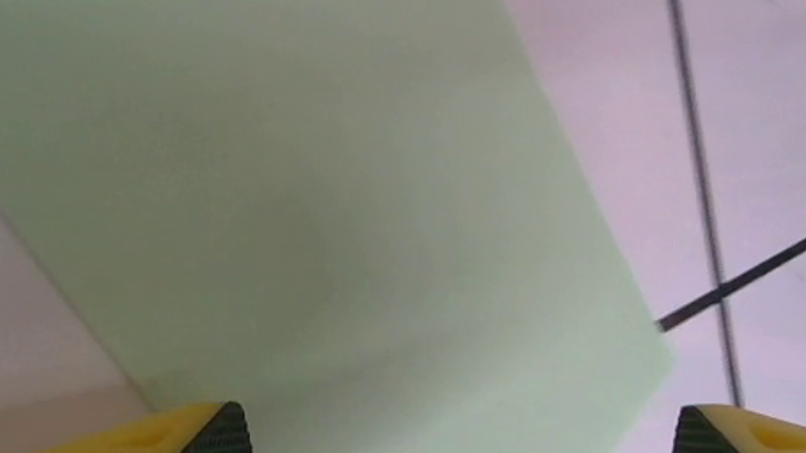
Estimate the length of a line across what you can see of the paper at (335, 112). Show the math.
True size ≈ 9.6 cm
Edges: (32, 254), (515, 28)
Size in pixels = √((515 - 32)² + (254 - 28)²) = 533 px
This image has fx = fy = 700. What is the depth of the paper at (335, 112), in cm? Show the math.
Distance from the camera = focal length × true size / size in pixels = 700 × 9.6 / 533 = 12.6 cm
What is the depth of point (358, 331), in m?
0.123
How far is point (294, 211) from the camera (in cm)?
11.7
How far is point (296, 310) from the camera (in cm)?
11.6
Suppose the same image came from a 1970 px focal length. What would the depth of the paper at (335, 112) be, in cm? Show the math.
Distance from the camera = focal length × true size / size in pixels = 1970 × 9.6 / 533 = 35.5 cm
